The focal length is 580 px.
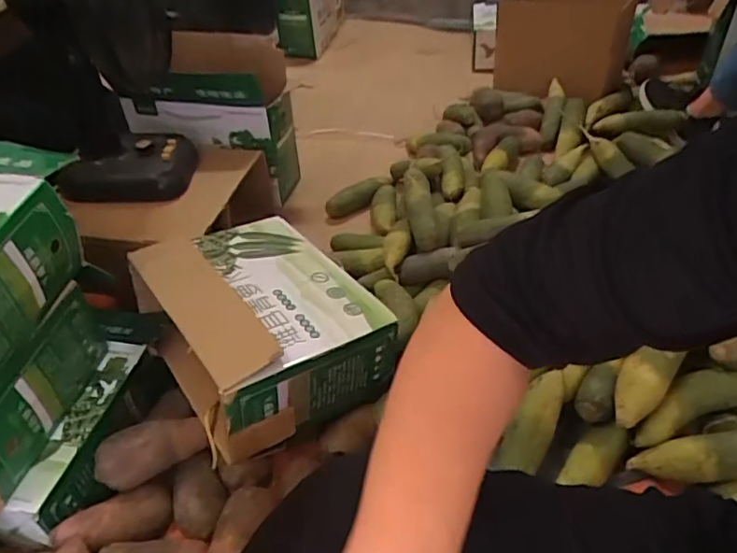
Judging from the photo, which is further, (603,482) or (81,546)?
(603,482)

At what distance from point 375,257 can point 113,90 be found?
0.670m

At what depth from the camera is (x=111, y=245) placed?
3.442ft

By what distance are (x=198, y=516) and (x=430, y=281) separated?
0.545 meters

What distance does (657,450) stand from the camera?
0.770m

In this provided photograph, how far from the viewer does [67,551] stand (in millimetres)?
690

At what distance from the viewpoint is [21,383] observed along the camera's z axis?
698 millimetres

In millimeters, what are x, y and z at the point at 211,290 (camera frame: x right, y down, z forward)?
(-233, 20, 856)

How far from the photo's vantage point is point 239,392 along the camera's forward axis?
0.697 meters

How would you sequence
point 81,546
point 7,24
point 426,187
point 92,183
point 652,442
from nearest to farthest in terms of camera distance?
point 81,546 < point 652,442 < point 7,24 < point 92,183 < point 426,187

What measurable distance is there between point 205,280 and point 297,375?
0.237 meters

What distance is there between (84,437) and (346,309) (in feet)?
1.265

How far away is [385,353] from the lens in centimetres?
83.8

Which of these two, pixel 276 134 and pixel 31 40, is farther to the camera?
pixel 276 134

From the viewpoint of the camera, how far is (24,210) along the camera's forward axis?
666 millimetres

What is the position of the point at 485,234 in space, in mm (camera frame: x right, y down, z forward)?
(204, -73, 1010)

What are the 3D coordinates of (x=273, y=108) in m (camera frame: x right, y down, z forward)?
(-0.215, -0.378, 1.300)

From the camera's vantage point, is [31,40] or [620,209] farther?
[31,40]

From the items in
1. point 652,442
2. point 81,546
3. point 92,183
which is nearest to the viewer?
point 81,546

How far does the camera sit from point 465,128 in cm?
154.7

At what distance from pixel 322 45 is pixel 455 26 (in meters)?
0.570

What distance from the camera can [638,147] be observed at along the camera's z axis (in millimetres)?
1415

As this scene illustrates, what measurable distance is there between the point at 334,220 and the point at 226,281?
0.517m
